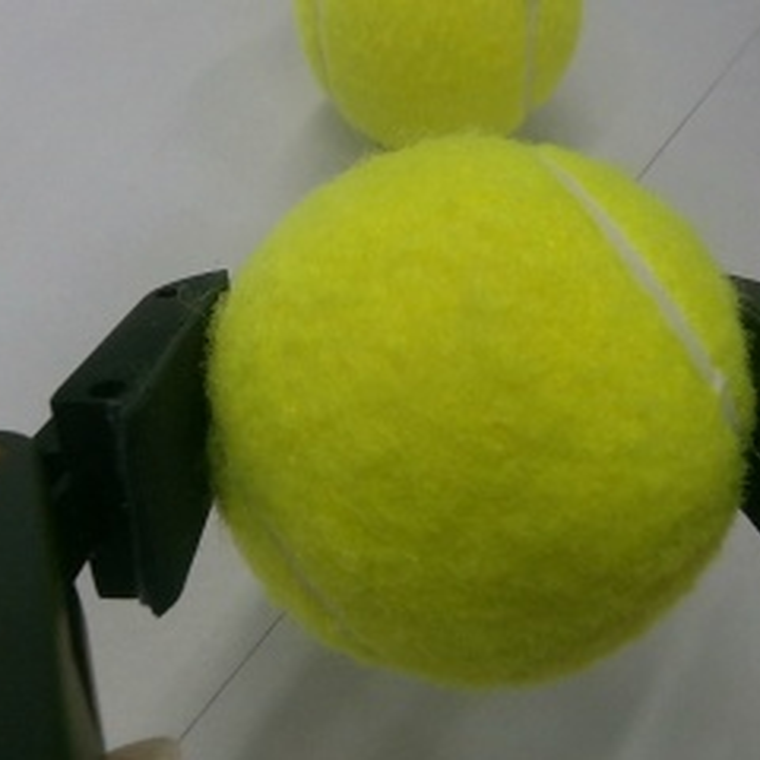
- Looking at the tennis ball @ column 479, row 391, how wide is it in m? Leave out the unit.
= 0.064
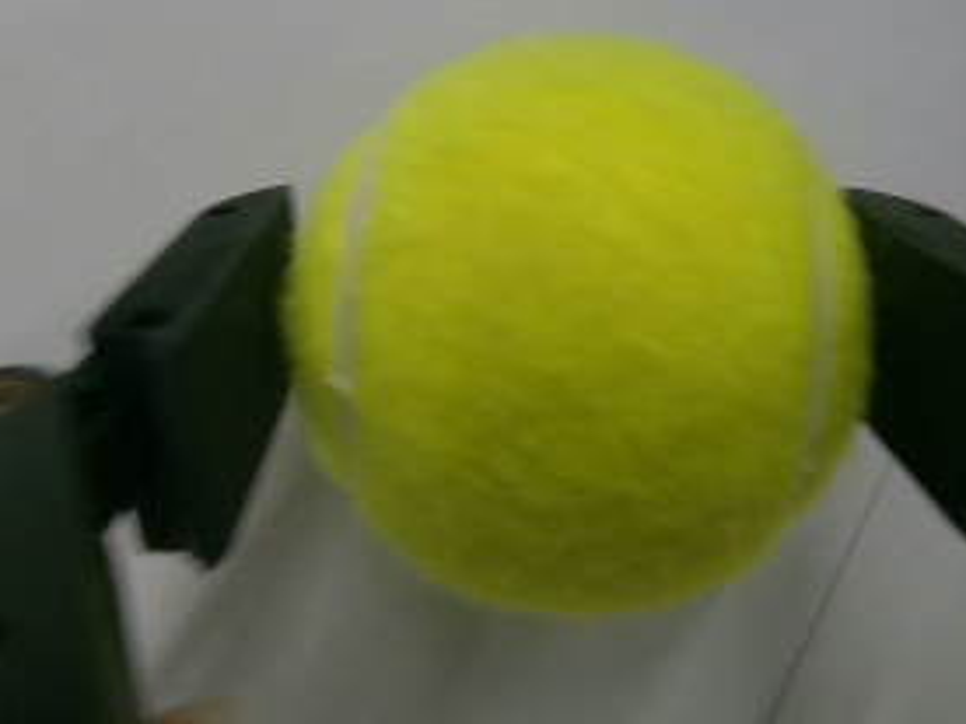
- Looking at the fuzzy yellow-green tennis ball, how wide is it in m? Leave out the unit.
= 0.064
